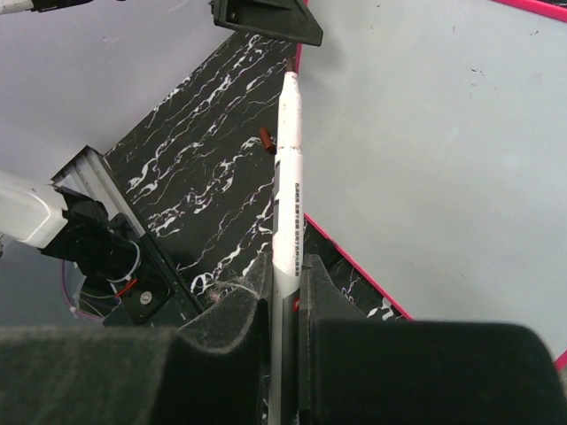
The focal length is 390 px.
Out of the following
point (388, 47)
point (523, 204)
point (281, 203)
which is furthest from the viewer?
point (388, 47)

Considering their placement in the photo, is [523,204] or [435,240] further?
[435,240]

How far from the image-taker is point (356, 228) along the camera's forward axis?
402 millimetres

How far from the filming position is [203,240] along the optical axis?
56.0 centimetres

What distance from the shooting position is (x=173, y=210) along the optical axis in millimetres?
611

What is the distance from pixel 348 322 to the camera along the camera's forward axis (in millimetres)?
33

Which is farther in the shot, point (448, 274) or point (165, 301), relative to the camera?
point (165, 301)

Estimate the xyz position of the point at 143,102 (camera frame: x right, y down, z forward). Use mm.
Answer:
(-277, -219, 784)

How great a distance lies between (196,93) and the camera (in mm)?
717

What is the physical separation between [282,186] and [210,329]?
6.3 cm

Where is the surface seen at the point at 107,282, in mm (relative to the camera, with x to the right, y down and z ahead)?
(-266, 107, 599)

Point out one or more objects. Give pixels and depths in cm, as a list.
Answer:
- white marker pen (289,177): 12.7 cm

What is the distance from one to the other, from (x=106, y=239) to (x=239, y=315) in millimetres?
478

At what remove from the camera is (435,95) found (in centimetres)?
28.4

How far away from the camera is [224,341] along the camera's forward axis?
6.5cm

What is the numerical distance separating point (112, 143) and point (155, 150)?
162mm

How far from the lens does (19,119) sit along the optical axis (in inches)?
26.92

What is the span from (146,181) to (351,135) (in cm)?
42.0
